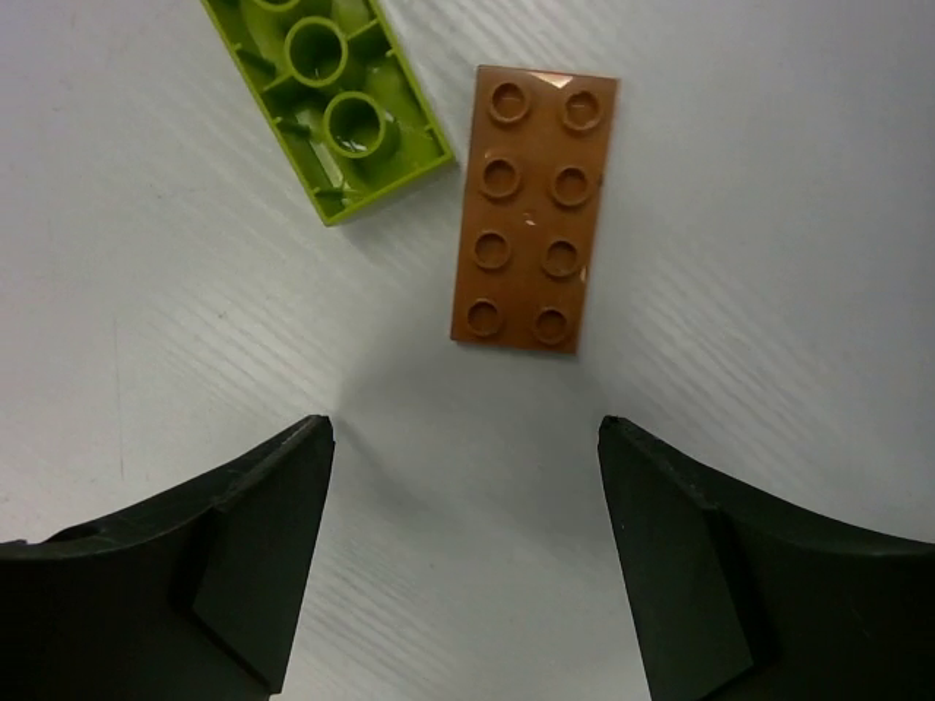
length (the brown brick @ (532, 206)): 6.4cm
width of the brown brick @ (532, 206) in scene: 3.1cm
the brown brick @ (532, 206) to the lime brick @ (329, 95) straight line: 5.4cm
